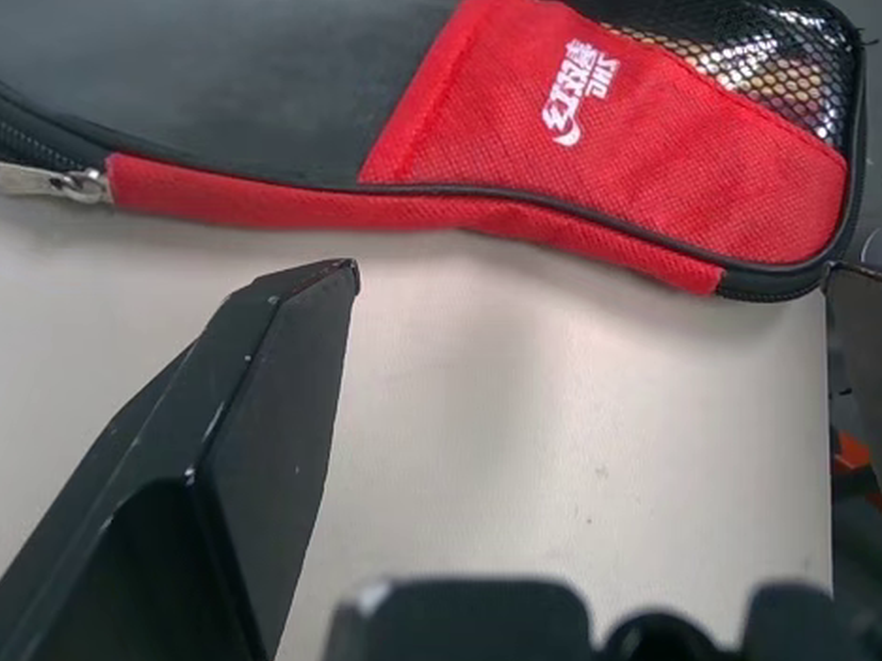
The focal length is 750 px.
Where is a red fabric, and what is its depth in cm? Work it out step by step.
Pixel: (146, 185)
Opposite edges: (109, 175), (705, 261)
Span in pixels = sqrt((705 - 109)^2 + (261 - 175)^2) = 602 px
True span: about 14.2 cm
Depth = focal length * true span / span in pixels = 750 * 14.2 / 602 = 17.7 cm
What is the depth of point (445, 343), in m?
0.18
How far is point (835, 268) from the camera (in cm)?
10.7
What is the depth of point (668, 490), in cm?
17.3
